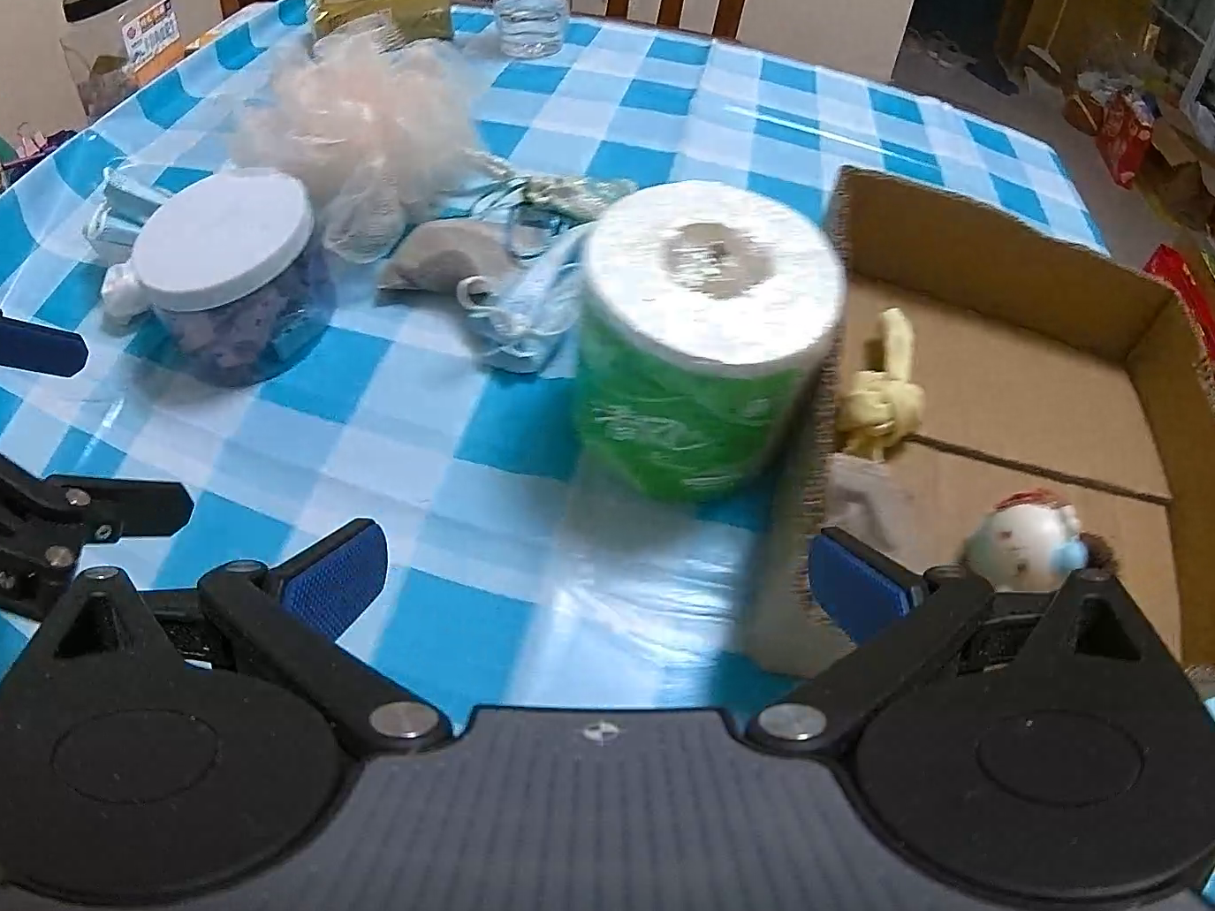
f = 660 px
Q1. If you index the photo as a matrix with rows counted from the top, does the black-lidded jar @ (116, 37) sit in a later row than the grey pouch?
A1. no

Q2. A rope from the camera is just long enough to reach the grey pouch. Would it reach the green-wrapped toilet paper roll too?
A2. yes

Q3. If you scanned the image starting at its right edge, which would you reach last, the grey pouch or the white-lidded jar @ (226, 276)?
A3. the white-lidded jar

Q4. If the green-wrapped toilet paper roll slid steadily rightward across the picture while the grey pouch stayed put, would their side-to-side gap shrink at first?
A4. no

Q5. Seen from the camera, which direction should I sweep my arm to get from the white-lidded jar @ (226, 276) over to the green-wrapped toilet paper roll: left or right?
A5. right

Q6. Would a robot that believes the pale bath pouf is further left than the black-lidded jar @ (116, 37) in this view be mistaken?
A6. yes

